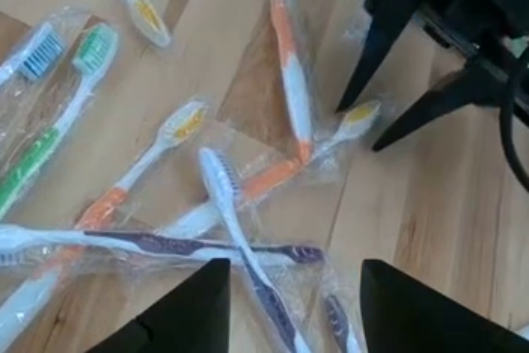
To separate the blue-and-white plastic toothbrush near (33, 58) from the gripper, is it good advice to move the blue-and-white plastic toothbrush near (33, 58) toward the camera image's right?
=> No
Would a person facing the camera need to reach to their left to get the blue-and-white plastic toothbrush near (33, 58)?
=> No
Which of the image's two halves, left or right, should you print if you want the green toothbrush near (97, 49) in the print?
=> Left
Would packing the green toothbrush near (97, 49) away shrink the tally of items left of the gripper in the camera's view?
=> Yes
